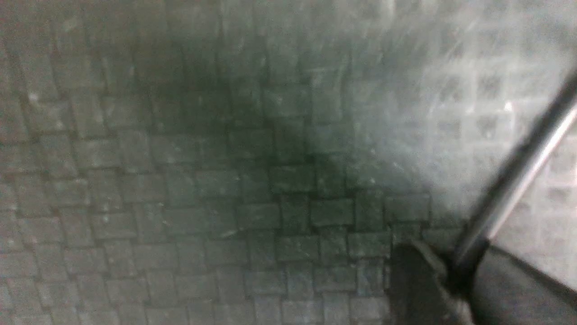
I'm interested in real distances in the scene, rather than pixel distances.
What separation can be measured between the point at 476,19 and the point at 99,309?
132 mm

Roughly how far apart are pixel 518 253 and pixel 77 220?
0.125 metres

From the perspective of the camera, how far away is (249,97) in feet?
0.347

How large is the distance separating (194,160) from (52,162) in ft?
0.127

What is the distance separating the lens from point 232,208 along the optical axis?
0.375 ft

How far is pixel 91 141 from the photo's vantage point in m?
0.109

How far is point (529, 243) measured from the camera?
0.115m

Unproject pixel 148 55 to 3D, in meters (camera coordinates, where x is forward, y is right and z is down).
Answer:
(0.103, -0.037, -0.029)

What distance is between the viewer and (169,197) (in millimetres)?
114

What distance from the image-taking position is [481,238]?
0.369 ft

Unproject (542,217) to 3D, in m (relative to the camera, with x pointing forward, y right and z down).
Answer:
(0.112, 0.067, 0.013)

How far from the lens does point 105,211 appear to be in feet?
0.378

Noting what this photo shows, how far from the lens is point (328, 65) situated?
0.103 m

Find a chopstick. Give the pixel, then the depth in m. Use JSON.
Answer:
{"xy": [518, 172], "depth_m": 0.108}

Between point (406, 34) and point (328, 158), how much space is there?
36 millimetres
